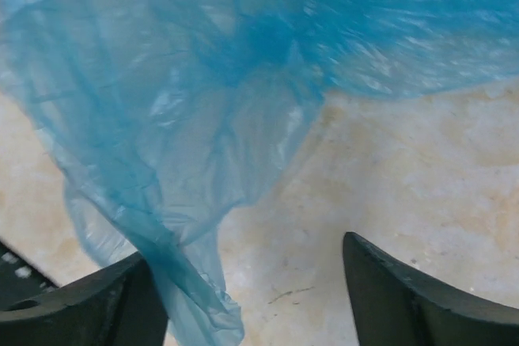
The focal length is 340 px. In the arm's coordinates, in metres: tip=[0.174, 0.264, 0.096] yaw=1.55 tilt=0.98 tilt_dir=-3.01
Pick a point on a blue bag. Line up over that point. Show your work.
Blue bag: at (168, 90)
Going straight down, the gripper lands at: (288, 234)
Offset right in the image ≈ -0.084 m
Offset up in the image ≈ 0.100 m
Image right, in the arm's axes = (cos(yaw), sin(yaw)) = (cos(1.55), sin(1.55)) = (0.021, 1.000)
Image up, in the arm's axes = (-sin(yaw), cos(yaw)) = (-1.000, 0.021)
Move = offset right × image right + offset up × image up = -0.084 × (0.021, 1.000) + 0.100 × (-1.000, 0.021) = (-0.102, -0.082) m
Target = tip + move = (0.174, 0.264) + (-0.102, -0.082) = (0.072, 0.182) m
Distance to move = √((-0.102)² + (-0.082)²) = 0.131 m
Lined up to begin with (within 0.02 m)? 0.131 ≥ 0.02, so no
